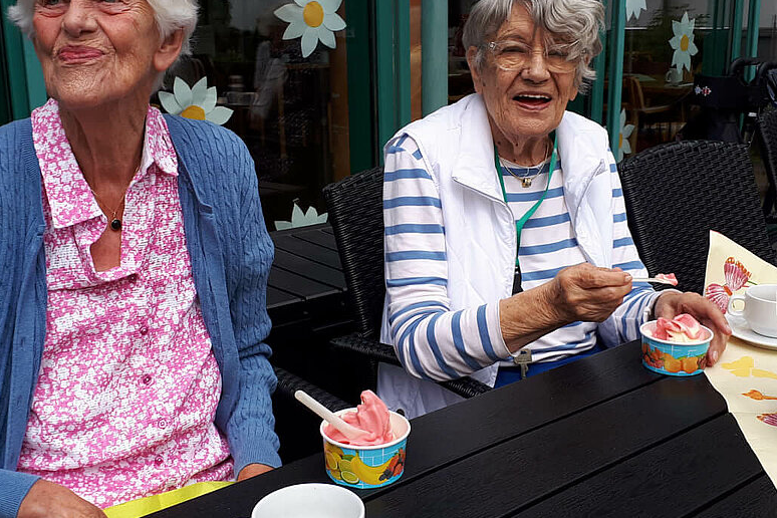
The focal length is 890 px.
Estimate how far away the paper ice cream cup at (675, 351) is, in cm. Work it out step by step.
Opposite edges: (640, 339), (712, 339)
Real size parallel to the image plane: about 11.7 cm
Apparent size = 712 - 640 = 72 px
Depth = focal length * real size / apparent size = 890 * 11.7 / 72 = 144.6 cm
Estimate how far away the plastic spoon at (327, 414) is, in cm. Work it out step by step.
Opposite edges: (294, 393), (365, 438)
Real size parallel to the image plane: about 10.8 cm
Apparent size = sqrt((365 - 294)^2 + (438 - 393)^2) = 84 px
Depth = focal length * real size / apparent size = 890 * 10.8 / 84 = 114.4 cm
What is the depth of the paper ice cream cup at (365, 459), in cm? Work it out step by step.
Opposite edges: (319, 431), (410, 431)
Real size parallel to the image plane: about 11.2 cm
Apparent size = 410 - 319 = 91 px
Depth = focal length * real size / apparent size = 890 * 11.2 / 91 = 109.5 cm
